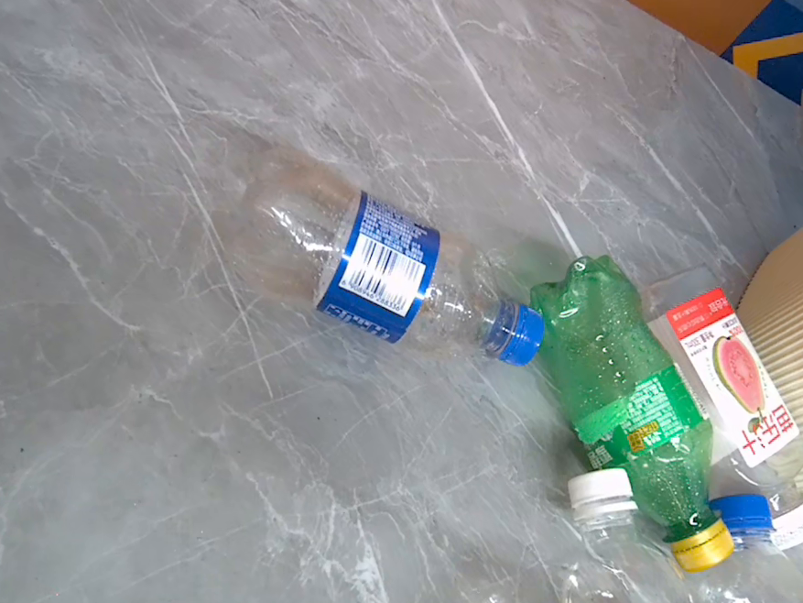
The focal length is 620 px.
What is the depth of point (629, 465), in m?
0.31
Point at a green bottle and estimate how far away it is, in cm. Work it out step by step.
Pixel: (636, 419)
Endpoints: (585, 445), (687, 390)
Apparent size = √((687 - 585)² + (445 - 390)²) = 116 px
Real size ≈ 5.7 cm
Depth = focal length × real size / apparent size = 620 × 5.7 / 116 = 30.5 cm
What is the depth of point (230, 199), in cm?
32.1
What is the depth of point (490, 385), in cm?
34.5
